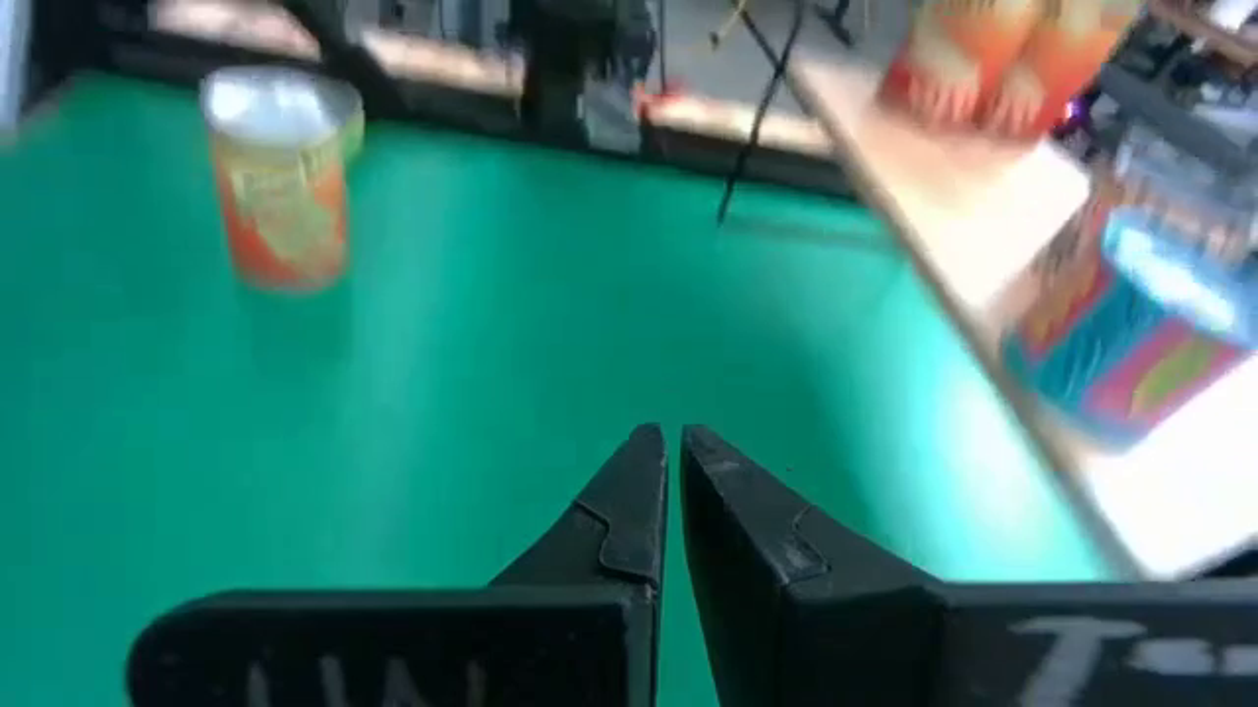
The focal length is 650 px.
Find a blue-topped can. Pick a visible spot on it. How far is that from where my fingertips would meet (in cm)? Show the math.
Where the fingertips would meet: pixel (694, 465), depth ≈ 10.9 cm
Blue-topped can: pixel (1137, 330), depth ≈ 20.7 cm
Ahead = object depth − fingertip depth = 20.7 − 10.9 = 9.8 cm
Right of the fingertips ≈ 15.2 cm
Down from the fingertips ≈ -2.6 cm
Total distance = √(ahead² + right² + down²) = √(9.8² + 15.2² + (-2.6)²) = 18.3 cm
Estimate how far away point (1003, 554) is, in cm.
37.4
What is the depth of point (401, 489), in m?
0.309
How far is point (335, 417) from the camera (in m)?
0.327
